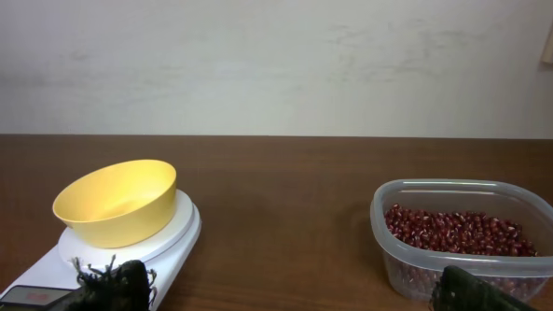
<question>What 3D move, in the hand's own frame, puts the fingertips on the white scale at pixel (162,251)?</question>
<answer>Left 13.9 cm, down 13.8 cm, forward 17.5 cm.</answer>
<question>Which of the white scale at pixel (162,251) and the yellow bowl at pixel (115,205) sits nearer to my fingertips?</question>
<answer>The white scale.</answer>
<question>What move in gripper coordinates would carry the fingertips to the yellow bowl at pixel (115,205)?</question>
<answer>Left 22.0 cm, down 12.2 cm, forward 23.8 cm.</answer>
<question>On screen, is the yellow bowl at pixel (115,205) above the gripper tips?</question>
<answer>Yes.</answer>
